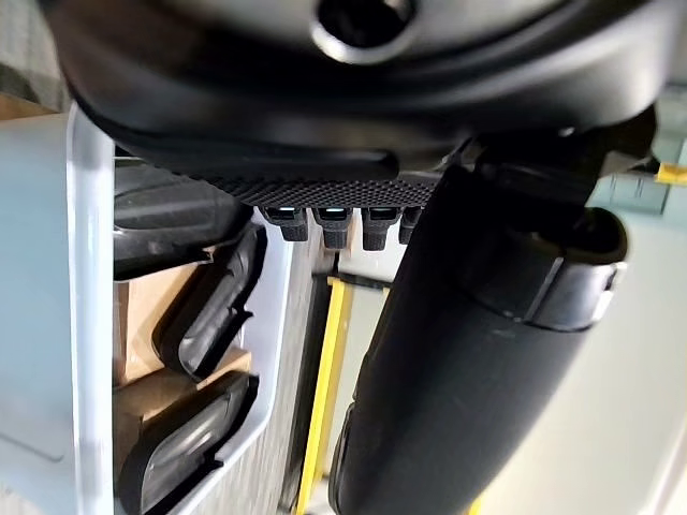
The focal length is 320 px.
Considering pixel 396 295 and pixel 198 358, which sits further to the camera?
pixel 198 358

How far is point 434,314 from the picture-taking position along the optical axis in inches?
2.66

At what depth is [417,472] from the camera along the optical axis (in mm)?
82

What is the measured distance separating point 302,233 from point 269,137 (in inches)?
4.10

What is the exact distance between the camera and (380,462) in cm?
8.2

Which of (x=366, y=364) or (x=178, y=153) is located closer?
(x=178, y=153)

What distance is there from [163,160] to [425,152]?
0.162 feet

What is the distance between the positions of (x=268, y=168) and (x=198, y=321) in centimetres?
46.8

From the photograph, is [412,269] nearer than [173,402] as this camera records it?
Yes

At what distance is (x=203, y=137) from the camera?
0.06 metres

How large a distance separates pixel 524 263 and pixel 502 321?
0.01 metres

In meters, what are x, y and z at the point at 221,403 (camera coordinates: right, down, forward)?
(-0.207, 0.199, 0.487)

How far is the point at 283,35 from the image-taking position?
0.142ft

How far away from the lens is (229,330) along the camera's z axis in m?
0.52

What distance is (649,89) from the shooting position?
47 millimetres

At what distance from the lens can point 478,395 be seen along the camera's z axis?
7.3cm

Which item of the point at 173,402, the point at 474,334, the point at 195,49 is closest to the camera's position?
the point at 195,49

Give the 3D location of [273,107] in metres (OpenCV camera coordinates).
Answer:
(-0.014, -0.026, 0.052)

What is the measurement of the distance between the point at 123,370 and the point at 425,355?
1.709ft

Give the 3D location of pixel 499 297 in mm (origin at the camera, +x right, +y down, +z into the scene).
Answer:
(26, 5, 62)

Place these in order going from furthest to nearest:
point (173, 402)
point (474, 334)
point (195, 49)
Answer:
point (173, 402)
point (474, 334)
point (195, 49)

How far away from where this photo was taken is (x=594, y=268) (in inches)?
2.08

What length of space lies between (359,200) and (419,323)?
4.3cm
